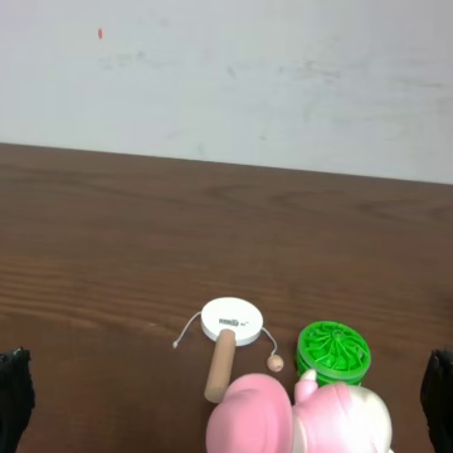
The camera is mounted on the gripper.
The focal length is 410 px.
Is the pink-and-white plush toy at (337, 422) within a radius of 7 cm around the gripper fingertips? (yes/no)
no
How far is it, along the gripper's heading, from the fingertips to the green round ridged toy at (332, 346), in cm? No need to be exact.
15 cm along the approach axis.
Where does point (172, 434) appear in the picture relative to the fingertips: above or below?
In the picture, point (172, 434) is below the fingertips.
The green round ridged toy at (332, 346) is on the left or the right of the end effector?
right
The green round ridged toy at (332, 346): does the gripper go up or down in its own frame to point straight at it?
The gripper should go down.
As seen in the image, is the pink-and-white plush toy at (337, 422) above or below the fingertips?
The pink-and-white plush toy at (337, 422) appears below the fingertips in the image.
